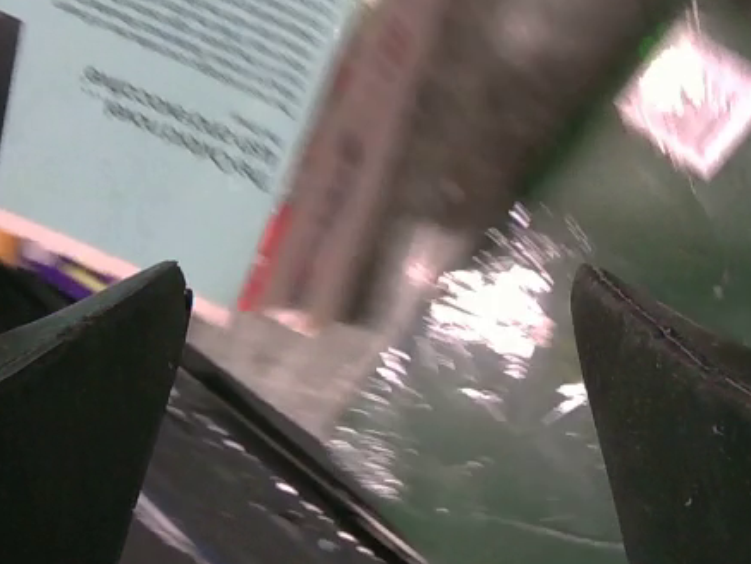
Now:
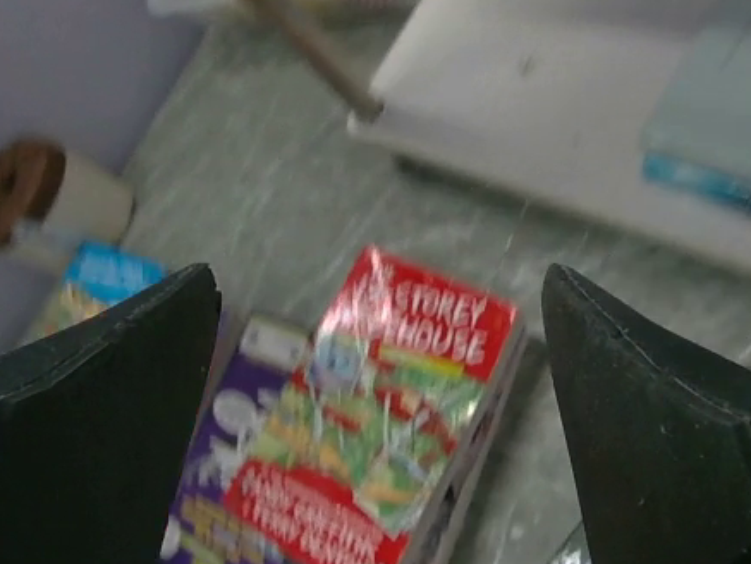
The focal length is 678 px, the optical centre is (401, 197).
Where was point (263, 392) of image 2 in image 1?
hidden
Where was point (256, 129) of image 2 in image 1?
out of view
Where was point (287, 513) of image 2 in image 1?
hidden
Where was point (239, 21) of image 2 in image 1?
out of view
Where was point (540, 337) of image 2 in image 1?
out of view
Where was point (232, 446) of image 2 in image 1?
hidden
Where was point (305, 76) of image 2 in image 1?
out of view
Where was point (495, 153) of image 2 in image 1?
out of view
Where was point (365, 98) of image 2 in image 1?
out of view
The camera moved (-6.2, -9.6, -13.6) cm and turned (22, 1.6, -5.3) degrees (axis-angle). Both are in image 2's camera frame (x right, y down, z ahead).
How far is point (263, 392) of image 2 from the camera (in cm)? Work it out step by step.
In image 1: hidden, so can't triangulate
Estimated depth ≈ 51.5 cm
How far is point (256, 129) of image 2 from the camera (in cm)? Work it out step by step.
In image 1: out of view, so can't triangulate
Estimated depth ≈ 69.4 cm
